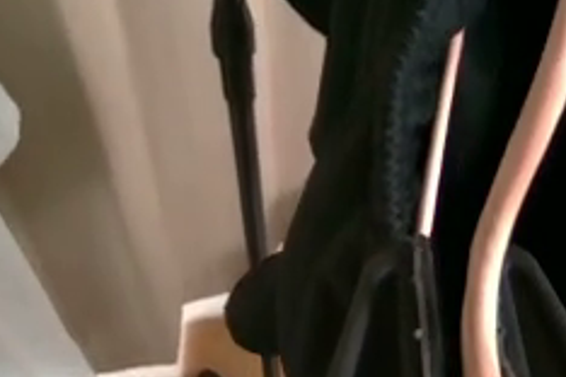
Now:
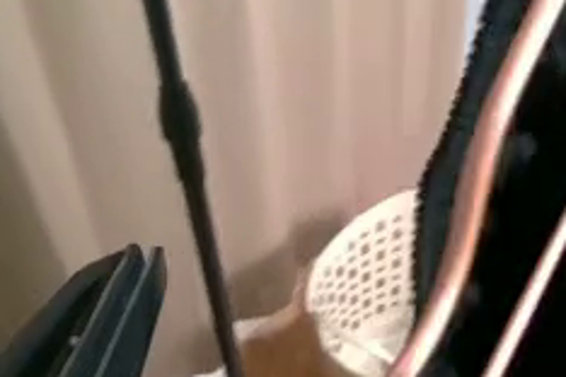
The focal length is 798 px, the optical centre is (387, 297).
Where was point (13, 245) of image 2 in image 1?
[58, 140]
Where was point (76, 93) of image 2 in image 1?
out of view
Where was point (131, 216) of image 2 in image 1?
[183, 123]
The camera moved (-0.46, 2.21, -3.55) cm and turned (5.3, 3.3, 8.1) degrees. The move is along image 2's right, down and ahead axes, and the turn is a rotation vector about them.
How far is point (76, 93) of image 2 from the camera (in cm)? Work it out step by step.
In image 1: out of view, so can't triangulate
Depth by eye ≈ 94.5 cm
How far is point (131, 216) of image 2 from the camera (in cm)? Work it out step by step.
In image 1: (183, 123)
Lens distortion: small
Without the rotation = (183, 123) rotated by (-5.3, -3.3, -8.1) degrees = (119, 230)
Disparity in y = 230 − 216 = 14 px
Pixels from centre = 230 − 297 = -67 px
Depth = (focal length × move down − pixels from centre × move ahead) ÷ disparity = (798 × 2.21 − (-67) × (-3.55)) ÷ 14 = (1763.58 − 237.85) ÷ 14 = 1525.73 ÷ 14 = 109.0 cm
